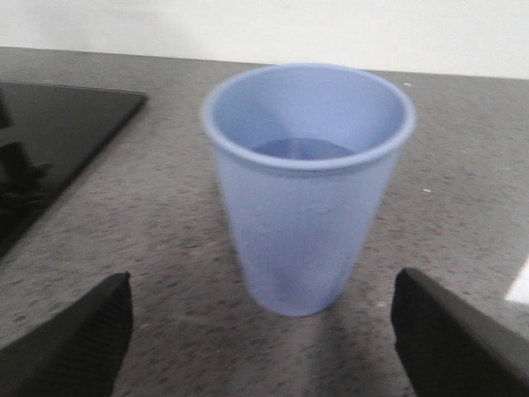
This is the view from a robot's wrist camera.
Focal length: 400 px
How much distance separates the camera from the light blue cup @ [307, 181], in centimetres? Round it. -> 14 cm.
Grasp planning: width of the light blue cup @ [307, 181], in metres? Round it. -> 0.07 m.
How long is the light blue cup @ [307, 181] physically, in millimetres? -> 107 mm.
